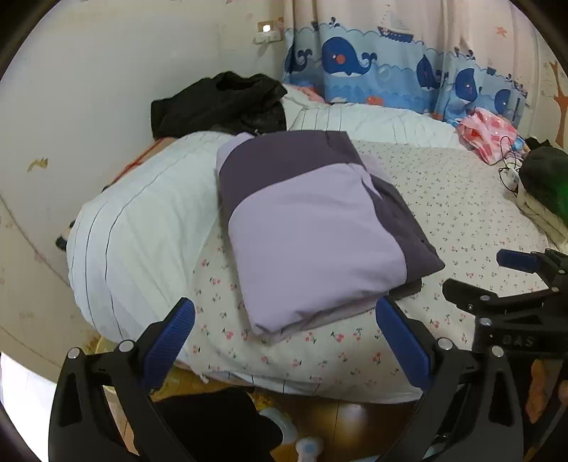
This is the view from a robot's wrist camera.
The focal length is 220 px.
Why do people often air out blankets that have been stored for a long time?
Airing them out gets rid of musty smells and any dampness.

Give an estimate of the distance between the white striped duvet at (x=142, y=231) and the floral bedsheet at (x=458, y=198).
The floral bedsheet at (x=458, y=198) lies at a distance from the white striped duvet at (x=142, y=231) of about 28.4 inches.

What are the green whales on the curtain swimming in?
The whales are blue, not green.

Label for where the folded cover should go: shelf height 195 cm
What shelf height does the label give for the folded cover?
195 cm

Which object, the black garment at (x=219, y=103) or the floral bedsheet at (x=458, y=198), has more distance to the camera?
Ranking the black garment at (x=219, y=103) and the floral bedsheet at (x=458, y=198) by depth, the farther comes out as the black garment.

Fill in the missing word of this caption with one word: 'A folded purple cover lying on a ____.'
Bed

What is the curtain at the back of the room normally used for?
Covering a window and blocking light

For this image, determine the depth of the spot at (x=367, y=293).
Relative to the camera, the spot at (x=367, y=293) sits at a depth of 8.6 inches.

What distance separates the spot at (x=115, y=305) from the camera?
The spot at (x=115, y=305) lies at roughly 10.7 inches from the camera.

